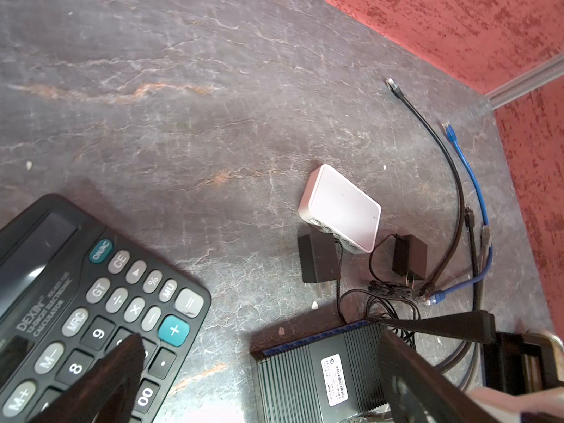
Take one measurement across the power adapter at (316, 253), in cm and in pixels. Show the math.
Actual size ≈ 4.2 cm
Edges: (299, 255), (337, 251)
Apparent size = √((337 − 299)² + (255 − 251)²) = 38 px
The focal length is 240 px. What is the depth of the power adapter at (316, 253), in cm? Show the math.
Depth = focal length × actual size / apparent size = 240 × 4.2 / 38 = 26.5 cm
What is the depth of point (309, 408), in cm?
20.7
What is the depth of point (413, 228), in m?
0.375
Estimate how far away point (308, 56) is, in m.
0.365
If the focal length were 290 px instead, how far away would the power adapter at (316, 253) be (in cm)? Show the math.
Depth = focal length × actual size / apparent size = 290 × 4.2 / 38 = 32.1 cm
